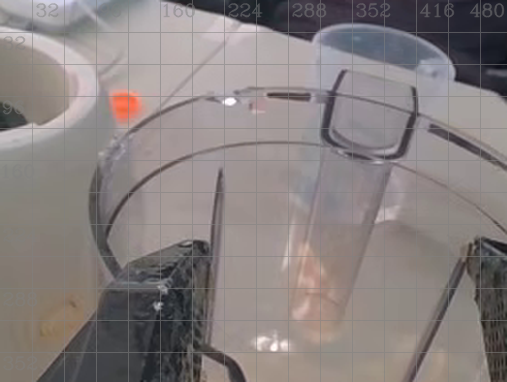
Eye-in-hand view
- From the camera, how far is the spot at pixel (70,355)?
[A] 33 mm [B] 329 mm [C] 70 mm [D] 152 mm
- C
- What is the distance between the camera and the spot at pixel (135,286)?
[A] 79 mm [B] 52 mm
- A
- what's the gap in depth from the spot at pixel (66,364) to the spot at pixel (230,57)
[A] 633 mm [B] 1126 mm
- A
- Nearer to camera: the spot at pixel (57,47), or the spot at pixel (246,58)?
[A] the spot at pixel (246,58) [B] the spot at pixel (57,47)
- B
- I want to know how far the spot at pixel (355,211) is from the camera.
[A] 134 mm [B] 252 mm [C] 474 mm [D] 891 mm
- B
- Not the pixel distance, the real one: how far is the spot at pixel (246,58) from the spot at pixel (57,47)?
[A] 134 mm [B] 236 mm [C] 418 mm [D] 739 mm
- C
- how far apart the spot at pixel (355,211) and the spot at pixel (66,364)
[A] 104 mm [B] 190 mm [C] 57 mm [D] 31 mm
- B
